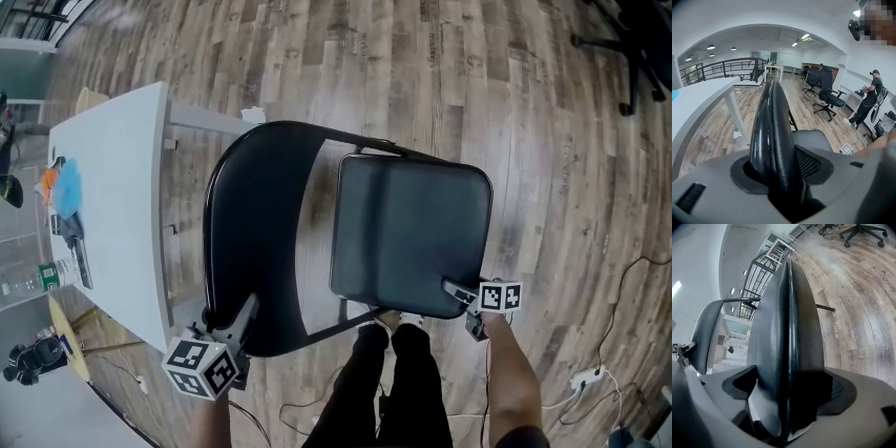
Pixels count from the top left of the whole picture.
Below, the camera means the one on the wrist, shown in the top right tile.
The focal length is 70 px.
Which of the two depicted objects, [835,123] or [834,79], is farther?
[834,79]

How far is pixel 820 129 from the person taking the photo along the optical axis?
3.666 feet

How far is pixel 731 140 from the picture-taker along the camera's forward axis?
2.376 ft

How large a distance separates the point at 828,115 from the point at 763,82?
2802 mm

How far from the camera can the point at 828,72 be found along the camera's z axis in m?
1.358

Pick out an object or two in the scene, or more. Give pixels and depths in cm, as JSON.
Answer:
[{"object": "office chair", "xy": [831, 98], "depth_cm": 123.0}, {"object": "backrest", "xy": [826, 79], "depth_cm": 133.7}]

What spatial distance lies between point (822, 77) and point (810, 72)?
3.994 ft

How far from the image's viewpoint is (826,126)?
1.211 metres

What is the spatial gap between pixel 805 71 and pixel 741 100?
15.751ft

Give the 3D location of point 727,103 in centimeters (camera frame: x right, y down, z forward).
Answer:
(-37.0, -5.8, 34.9)

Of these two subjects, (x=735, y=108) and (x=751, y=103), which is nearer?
(x=735, y=108)

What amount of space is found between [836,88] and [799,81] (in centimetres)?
215.4

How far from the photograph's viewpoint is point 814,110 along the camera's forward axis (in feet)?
5.264

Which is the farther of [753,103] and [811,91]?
[811,91]

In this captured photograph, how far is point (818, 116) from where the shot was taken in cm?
143.5

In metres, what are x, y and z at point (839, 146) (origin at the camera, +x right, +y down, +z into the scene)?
(0.947, 0.574, 0.877)

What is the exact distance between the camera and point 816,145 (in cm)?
44.4

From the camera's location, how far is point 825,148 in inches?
16.82
